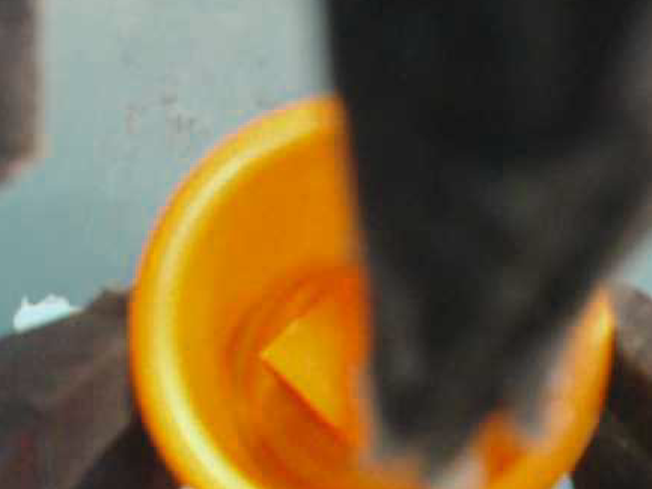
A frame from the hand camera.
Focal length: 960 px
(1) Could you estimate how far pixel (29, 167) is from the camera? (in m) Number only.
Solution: 0.237
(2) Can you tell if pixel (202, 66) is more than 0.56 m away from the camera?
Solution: No
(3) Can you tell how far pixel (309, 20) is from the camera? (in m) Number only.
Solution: 0.244
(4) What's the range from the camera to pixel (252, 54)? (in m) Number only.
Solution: 0.242
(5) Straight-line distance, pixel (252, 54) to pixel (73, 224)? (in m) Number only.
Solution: 0.061
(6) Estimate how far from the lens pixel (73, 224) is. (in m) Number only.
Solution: 0.234
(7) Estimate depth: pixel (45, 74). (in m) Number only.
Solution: 0.243
